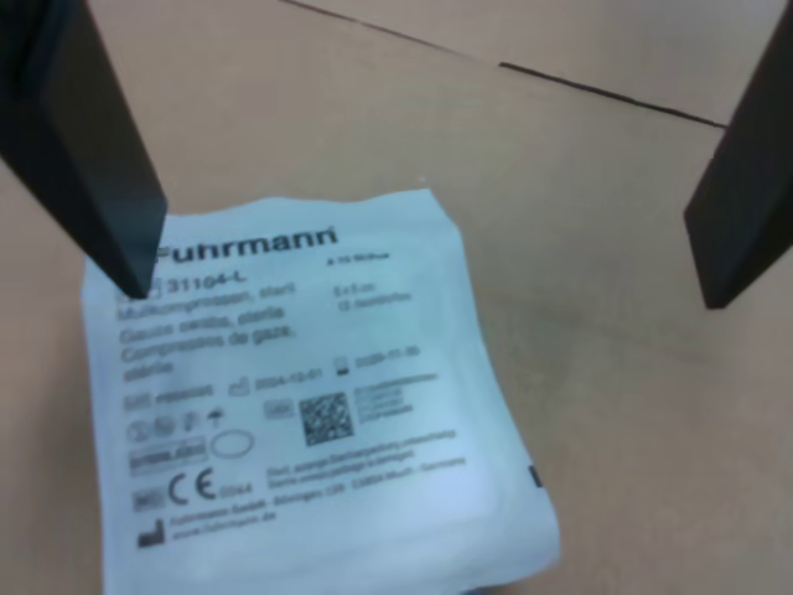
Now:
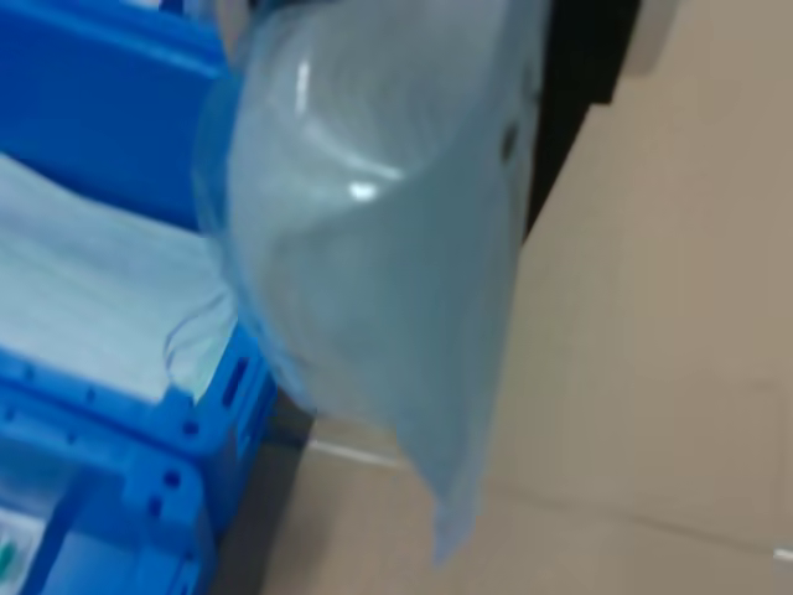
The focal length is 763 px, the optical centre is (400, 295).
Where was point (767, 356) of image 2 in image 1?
out of view
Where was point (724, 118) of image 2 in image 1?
out of view
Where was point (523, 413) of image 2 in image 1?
out of view
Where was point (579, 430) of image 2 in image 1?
out of view
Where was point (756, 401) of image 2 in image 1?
out of view
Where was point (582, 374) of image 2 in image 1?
out of view
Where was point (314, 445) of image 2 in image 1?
out of view
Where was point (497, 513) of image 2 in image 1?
out of view
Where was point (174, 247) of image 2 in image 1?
out of view
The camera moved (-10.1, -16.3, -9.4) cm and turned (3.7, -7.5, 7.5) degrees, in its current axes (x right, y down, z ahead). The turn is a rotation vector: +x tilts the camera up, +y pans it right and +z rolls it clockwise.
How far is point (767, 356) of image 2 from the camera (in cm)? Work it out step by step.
Same point in image 1: out of view, so can't triangulate
Estimated depth: about 36.3 cm
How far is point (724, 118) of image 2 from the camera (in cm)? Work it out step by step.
Same point in image 1: out of view, so can't triangulate
Estimated depth: about 44.9 cm
